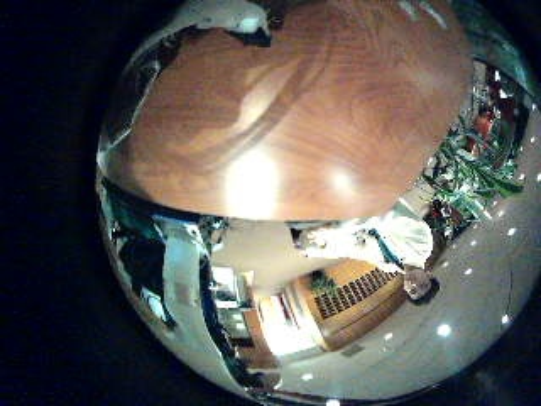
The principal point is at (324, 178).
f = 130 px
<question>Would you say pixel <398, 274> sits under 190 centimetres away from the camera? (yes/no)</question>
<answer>no</answer>
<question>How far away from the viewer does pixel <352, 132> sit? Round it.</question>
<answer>14 centimetres</answer>
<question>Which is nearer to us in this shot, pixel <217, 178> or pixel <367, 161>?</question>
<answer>pixel <217, 178></answer>
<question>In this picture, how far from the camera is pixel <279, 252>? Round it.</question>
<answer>196 centimetres</answer>
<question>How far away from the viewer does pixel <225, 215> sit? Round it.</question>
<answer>14 centimetres</answer>
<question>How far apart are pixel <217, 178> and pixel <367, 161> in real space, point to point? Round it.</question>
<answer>19 centimetres</answer>
